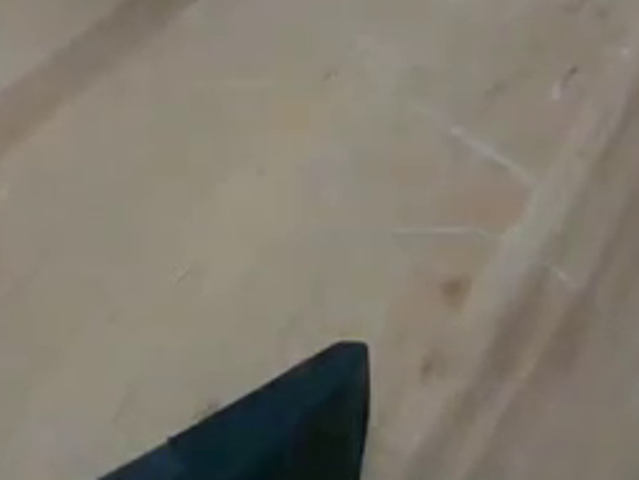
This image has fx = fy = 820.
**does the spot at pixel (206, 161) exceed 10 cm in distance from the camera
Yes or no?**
yes

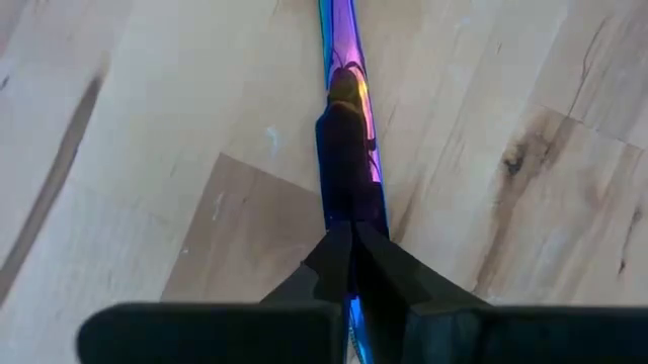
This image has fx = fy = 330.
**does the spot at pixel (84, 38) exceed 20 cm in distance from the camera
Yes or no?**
no

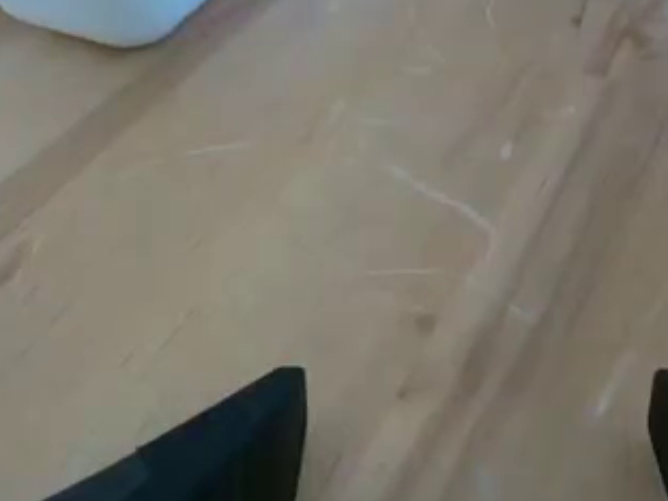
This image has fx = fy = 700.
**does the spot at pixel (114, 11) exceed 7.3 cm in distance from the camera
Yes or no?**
yes

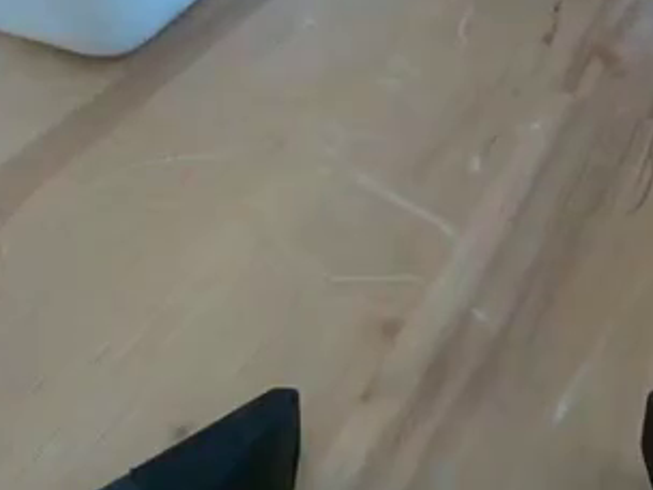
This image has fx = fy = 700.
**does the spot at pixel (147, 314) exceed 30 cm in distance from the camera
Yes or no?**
no

